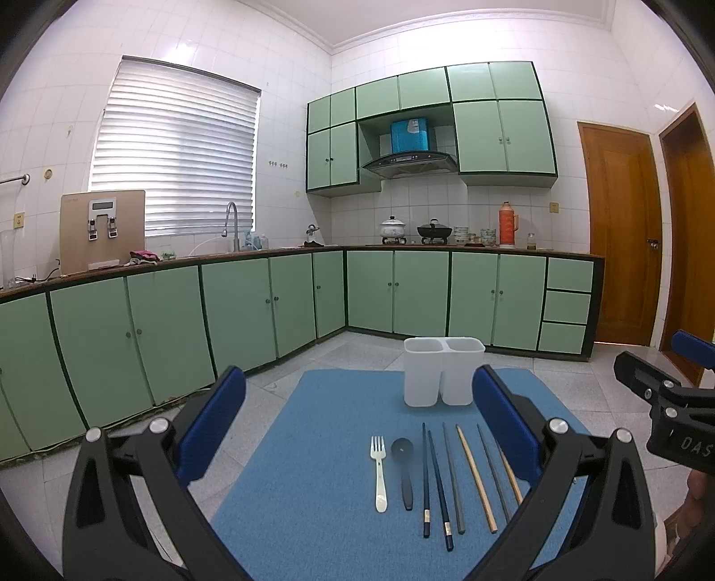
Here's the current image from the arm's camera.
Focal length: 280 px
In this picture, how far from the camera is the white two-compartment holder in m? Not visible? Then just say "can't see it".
0.47 meters
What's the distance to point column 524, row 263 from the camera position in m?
1.64 meters
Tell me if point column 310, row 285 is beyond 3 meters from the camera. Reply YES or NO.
NO
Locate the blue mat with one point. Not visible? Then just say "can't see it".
column 330, row 402
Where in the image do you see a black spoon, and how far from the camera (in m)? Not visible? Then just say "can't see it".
column 403, row 469, 0.32 meters
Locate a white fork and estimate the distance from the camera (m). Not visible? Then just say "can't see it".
column 379, row 473, 0.32 meters
